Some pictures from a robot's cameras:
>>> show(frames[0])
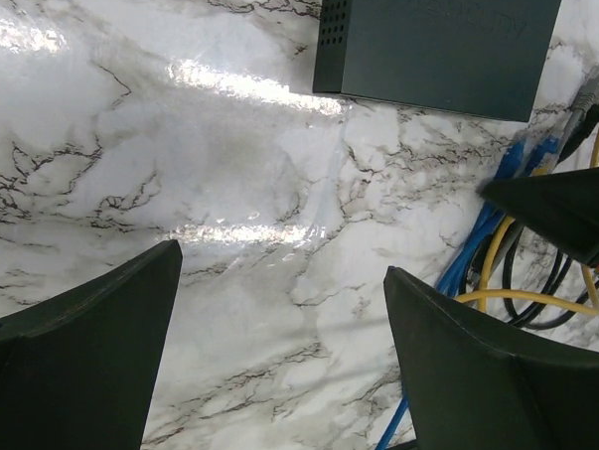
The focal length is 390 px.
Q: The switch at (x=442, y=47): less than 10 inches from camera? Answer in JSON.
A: {"result": true}
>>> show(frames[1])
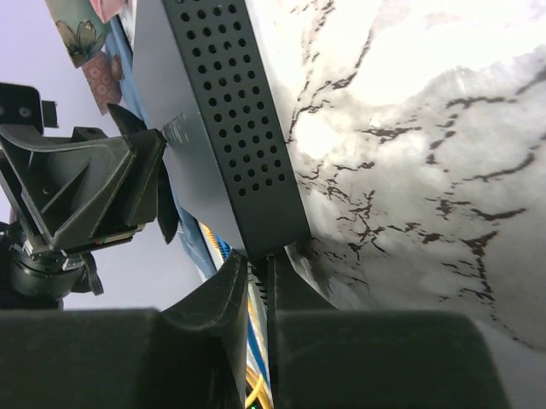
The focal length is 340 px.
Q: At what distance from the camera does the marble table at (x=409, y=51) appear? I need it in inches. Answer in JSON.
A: {"result_in": 2.3}
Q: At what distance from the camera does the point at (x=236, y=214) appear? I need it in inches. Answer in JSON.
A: {"result_in": 4.4}
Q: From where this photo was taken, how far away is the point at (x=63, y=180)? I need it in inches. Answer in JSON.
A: {"result_in": 8.3}
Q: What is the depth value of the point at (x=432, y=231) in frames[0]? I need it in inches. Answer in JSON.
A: {"result_in": 11.1}
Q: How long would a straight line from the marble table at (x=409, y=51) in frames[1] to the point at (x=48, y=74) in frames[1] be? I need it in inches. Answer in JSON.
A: {"result_in": 29.0}
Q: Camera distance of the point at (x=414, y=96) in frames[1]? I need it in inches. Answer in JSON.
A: {"result_in": 2.4}
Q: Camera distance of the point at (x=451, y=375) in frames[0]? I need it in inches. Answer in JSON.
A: {"result_in": 3.6}
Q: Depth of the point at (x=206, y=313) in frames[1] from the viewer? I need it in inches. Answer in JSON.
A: {"result_in": 3.0}
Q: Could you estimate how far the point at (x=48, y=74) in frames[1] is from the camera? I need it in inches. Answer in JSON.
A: {"result_in": 23.9}
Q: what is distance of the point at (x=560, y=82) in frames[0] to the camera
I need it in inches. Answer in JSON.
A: {"result_in": 12.2}
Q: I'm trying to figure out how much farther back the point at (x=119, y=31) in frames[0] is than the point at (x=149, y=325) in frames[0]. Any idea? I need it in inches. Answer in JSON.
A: {"result_in": 1.2}
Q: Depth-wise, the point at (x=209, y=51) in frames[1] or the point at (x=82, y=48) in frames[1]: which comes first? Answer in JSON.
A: {"result": "point at (x=209, y=51) in frames[1]"}
